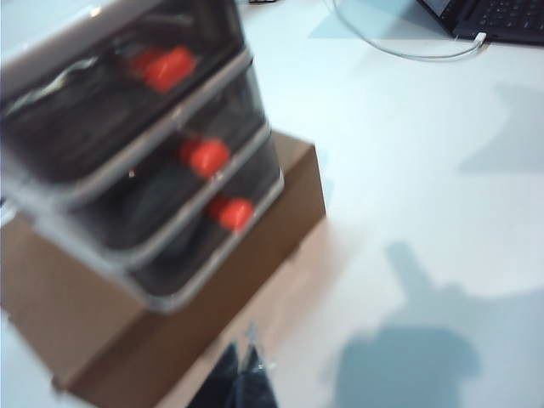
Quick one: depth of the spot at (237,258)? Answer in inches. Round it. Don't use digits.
eleven inches
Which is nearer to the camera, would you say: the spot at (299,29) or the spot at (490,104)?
the spot at (490,104)
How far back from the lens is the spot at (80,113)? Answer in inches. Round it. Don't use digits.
six inches
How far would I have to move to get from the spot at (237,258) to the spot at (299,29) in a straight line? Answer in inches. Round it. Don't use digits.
nineteen inches
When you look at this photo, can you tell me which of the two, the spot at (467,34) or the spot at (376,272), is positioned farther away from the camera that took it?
the spot at (467,34)
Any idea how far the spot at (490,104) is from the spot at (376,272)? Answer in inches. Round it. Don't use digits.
ten inches
